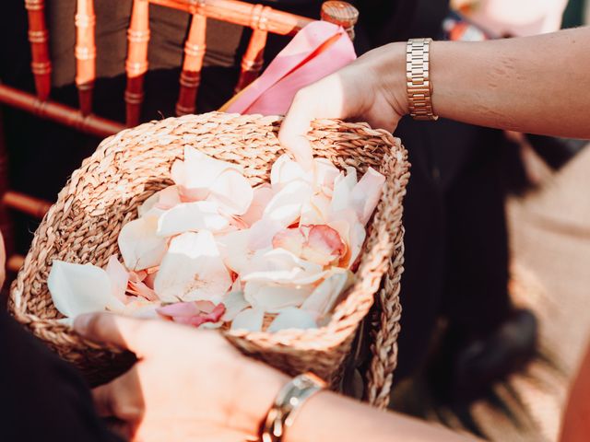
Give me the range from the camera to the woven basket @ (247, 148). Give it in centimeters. roughly 74.5 cm
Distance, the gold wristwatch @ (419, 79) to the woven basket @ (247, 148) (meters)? roughly 0.138 m
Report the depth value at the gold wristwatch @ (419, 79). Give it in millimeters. roughly 766 mm
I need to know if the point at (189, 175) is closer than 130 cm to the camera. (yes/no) yes
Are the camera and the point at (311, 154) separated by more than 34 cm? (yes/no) yes
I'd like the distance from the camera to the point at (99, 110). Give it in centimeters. roughly 90.8 cm
